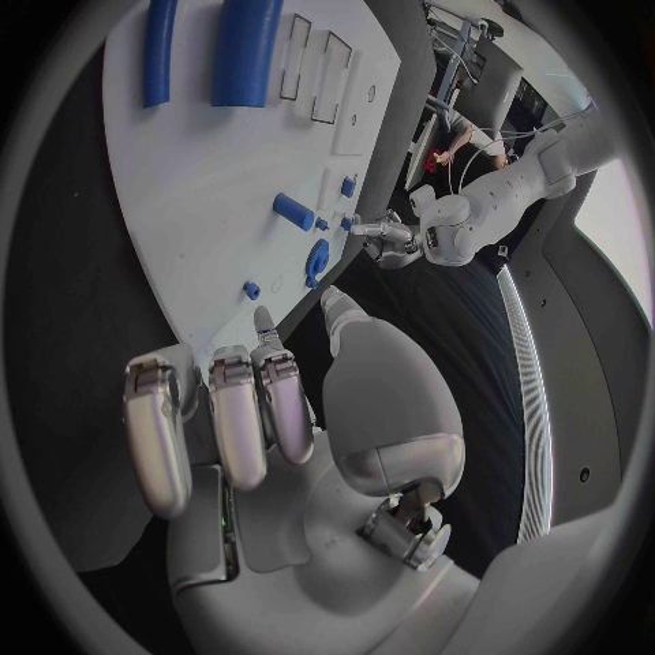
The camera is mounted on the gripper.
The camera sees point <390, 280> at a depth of 110 cm.
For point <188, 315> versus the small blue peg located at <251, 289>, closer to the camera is point <188, 315>.
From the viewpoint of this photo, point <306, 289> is 37 cm away.
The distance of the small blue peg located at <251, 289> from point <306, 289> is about 21 cm.
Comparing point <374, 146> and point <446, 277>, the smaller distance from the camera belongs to point <374, 146>.
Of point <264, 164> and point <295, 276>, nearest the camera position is point <264, 164>.
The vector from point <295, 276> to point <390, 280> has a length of 95 cm.
